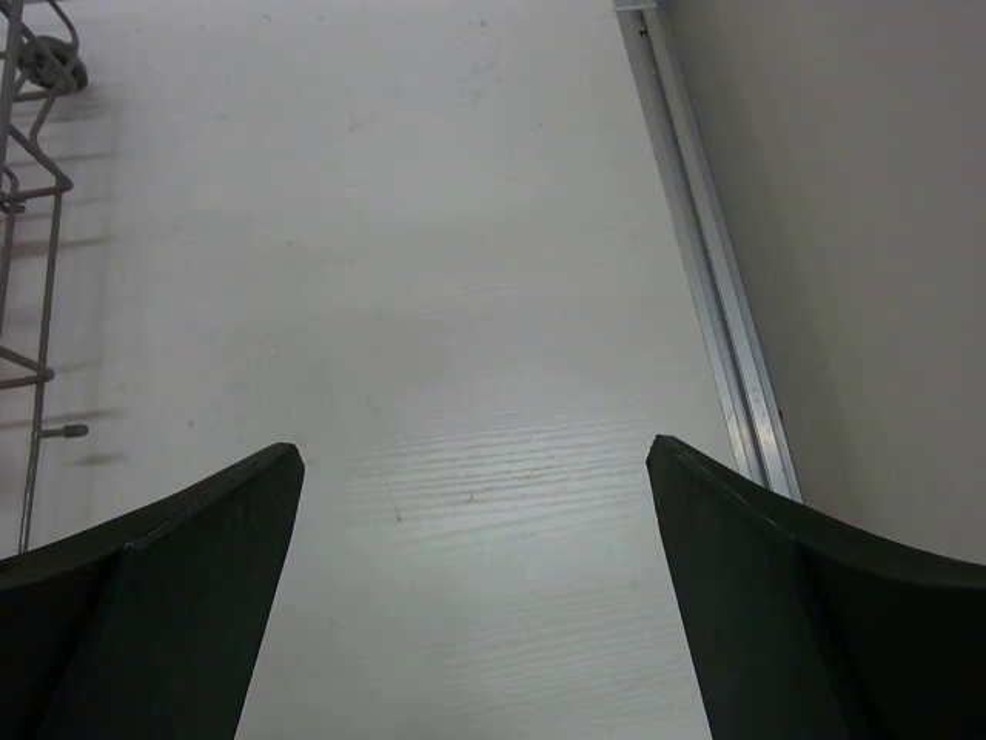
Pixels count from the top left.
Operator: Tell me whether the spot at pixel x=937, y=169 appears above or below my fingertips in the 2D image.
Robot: Above
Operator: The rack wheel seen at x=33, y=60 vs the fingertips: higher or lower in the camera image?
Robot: Higher
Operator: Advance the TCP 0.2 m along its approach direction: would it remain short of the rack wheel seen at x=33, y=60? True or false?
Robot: true
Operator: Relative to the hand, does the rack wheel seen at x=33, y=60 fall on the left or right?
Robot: Left!
